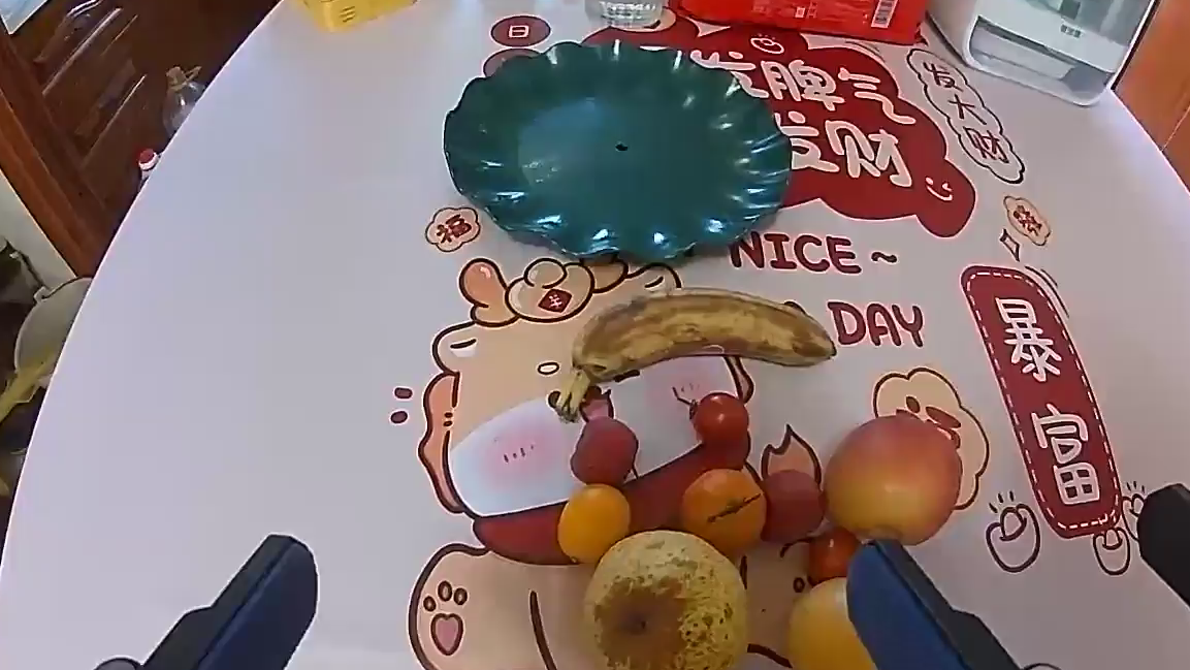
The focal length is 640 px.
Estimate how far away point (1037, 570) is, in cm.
28.3
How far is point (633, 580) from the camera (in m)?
0.232
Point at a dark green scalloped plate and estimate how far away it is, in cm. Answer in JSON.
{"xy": [591, 150], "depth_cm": 43.0}
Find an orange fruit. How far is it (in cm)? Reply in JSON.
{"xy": [724, 504], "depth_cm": 27.1}
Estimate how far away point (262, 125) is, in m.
0.463
